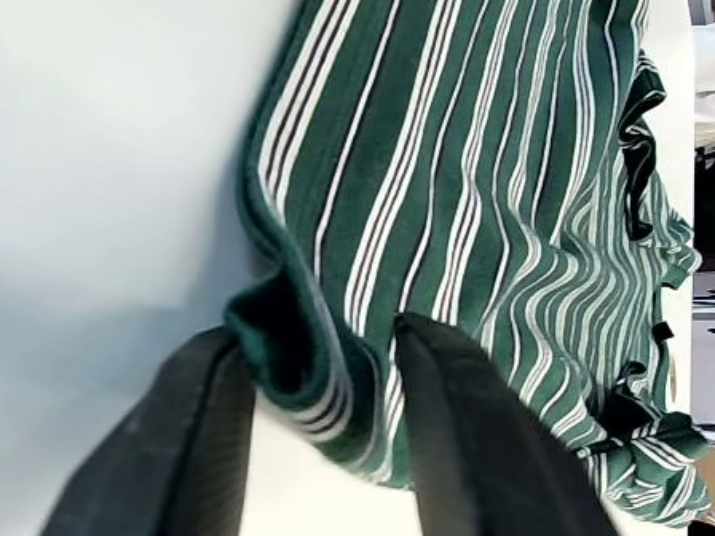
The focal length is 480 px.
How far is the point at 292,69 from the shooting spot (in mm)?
114

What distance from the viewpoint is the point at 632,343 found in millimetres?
361

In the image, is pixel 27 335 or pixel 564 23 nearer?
pixel 27 335

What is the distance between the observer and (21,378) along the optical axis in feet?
0.259

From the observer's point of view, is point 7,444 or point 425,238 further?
point 425,238

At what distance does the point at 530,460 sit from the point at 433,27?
0.137 metres

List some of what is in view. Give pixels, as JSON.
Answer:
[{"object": "hem", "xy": [302, 362]}]

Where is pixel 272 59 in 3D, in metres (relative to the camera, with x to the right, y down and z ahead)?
(-0.020, -0.048, 0.112)

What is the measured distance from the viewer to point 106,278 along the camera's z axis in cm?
8.6

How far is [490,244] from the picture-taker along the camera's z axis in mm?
177

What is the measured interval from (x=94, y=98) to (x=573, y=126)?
0.236m

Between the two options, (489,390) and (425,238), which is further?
(425,238)

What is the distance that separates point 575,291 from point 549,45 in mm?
123

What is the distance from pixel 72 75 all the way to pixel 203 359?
0.054 m

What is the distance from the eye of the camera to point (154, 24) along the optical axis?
92 mm

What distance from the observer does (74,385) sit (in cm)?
8.3

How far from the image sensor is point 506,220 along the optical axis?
188mm

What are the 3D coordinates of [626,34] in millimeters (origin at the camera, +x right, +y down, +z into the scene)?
(172, -150, 318)
